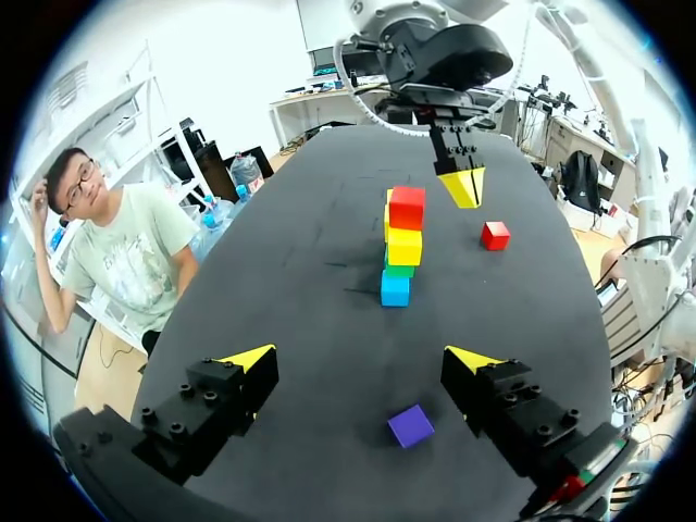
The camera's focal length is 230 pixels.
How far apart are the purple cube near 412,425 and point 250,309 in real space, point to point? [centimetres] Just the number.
24.0
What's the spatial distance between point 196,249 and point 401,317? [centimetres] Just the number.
120.1
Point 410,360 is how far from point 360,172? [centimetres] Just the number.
39.8
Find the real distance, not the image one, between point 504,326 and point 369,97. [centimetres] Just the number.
312.4
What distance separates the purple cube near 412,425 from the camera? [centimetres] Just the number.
15.4
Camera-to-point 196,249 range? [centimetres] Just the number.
100.7
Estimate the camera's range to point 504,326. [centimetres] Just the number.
22.0
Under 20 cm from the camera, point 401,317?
no
